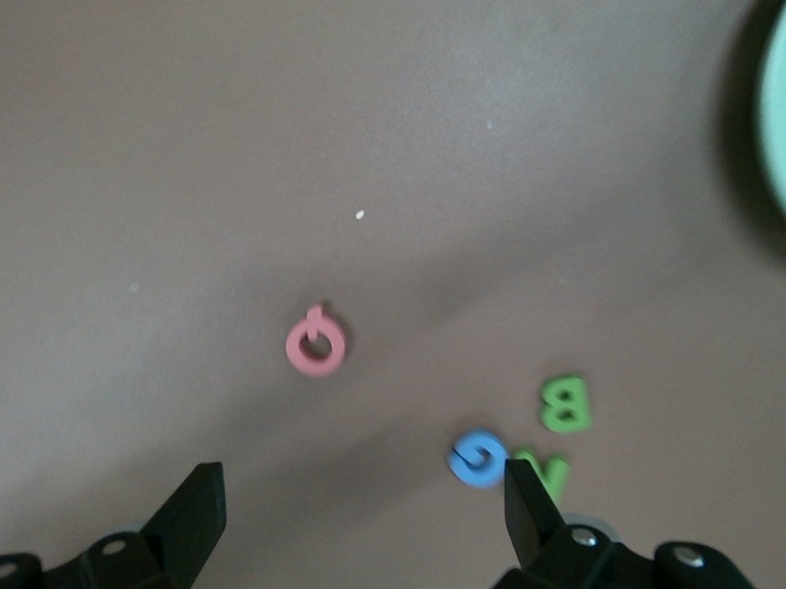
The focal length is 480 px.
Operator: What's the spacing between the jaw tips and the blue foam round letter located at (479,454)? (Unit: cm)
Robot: My estimate: 13.2 centimeters.
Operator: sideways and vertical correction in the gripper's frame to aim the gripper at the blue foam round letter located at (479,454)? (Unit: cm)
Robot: You'd move 6.1 centimeters to the right and 4.6 centimeters down.
